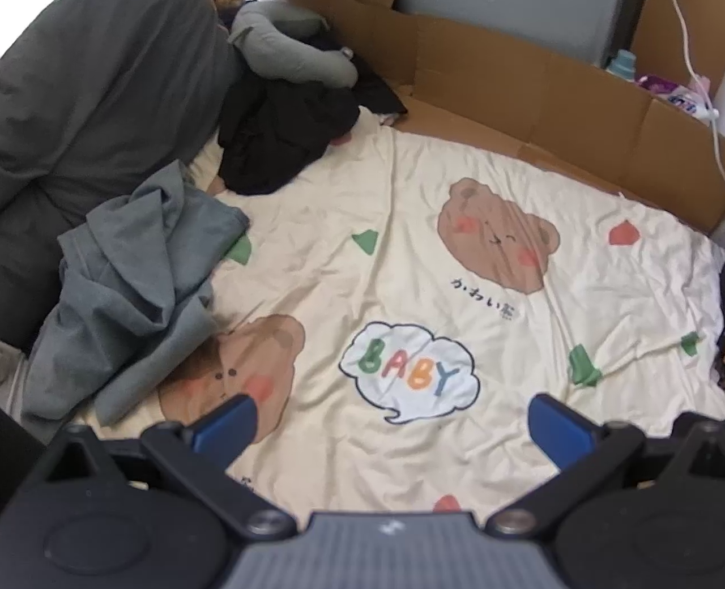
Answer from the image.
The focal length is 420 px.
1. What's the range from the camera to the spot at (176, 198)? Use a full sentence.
The spot at (176, 198) appears at a camera distance of 60.5 cm.
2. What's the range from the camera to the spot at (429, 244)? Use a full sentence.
The spot at (429, 244) appears at a camera distance of 62.1 cm.
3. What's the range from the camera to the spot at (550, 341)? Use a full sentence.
The spot at (550, 341) appears at a camera distance of 52.5 cm.
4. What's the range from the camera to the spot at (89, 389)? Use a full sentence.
The spot at (89, 389) appears at a camera distance of 44.7 cm.
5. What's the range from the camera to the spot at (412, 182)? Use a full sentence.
The spot at (412, 182) appears at a camera distance of 69.5 cm.
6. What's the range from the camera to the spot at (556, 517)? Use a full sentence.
The spot at (556, 517) appears at a camera distance of 5.7 cm.
